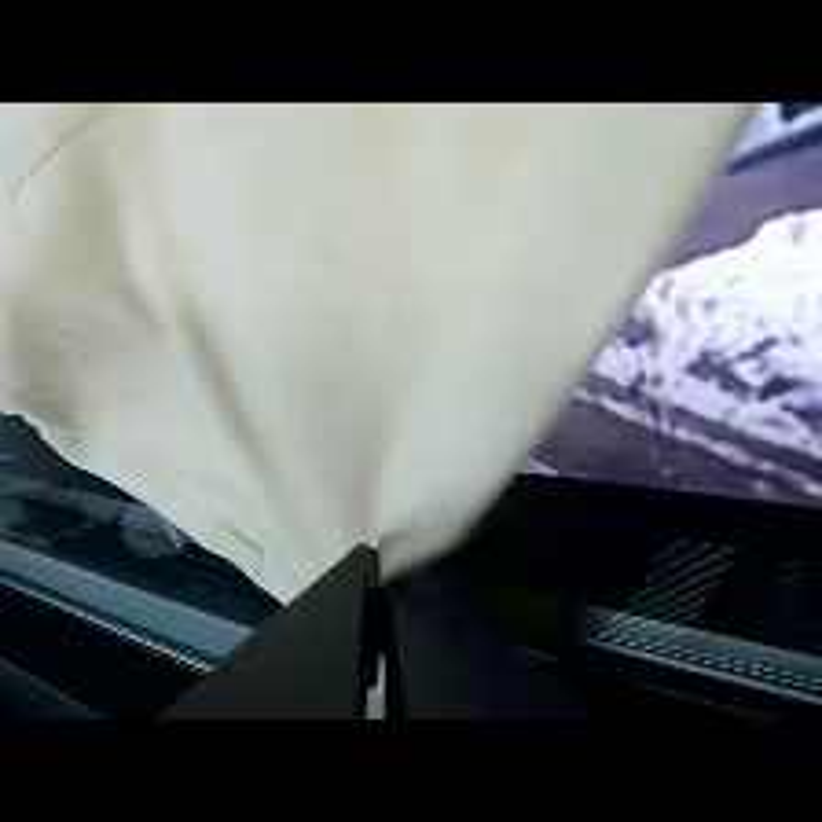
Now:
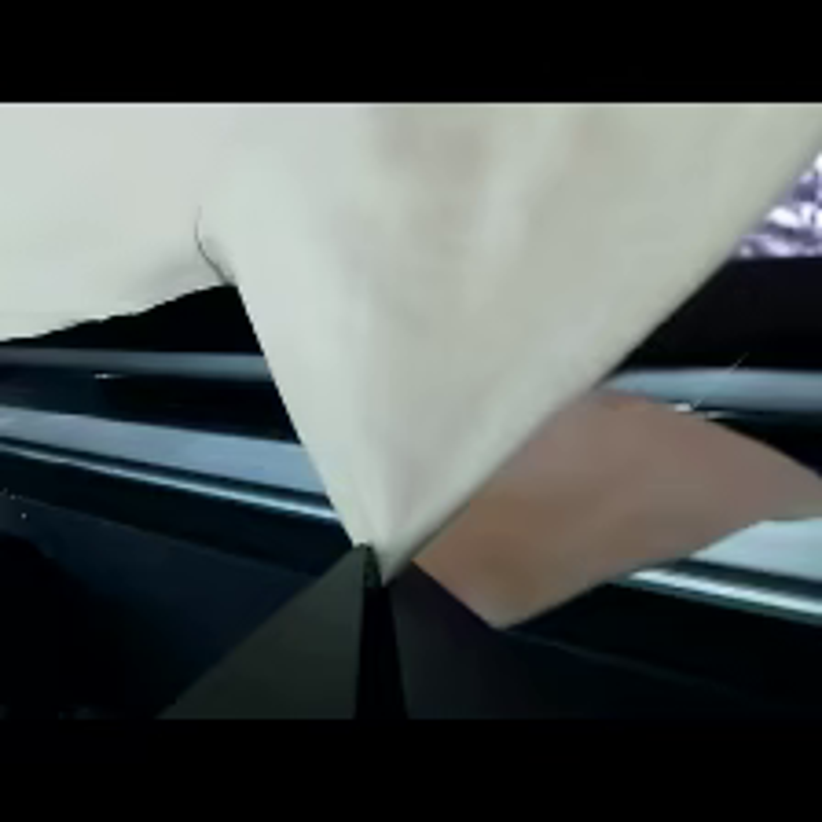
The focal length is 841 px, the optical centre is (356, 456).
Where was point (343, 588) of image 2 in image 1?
on the gripper
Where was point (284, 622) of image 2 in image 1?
on the gripper
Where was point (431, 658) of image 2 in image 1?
on the gripper
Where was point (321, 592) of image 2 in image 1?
on the gripper
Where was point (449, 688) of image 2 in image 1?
on the gripper
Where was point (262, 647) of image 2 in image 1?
on the gripper
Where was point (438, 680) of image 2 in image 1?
on the gripper
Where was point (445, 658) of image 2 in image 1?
on the gripper
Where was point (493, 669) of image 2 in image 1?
on the gripper
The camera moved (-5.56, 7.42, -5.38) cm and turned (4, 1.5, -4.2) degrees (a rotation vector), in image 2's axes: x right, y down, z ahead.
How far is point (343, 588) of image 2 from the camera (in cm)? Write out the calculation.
Match in image 1: it moves with the camera, so can't triangulate
Estimated depth ≈ 14.1 cm
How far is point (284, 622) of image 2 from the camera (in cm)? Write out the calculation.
Match in image 1: it moves with the camera, so can't triangulate
Estimated depth ≈ 12.7 cm
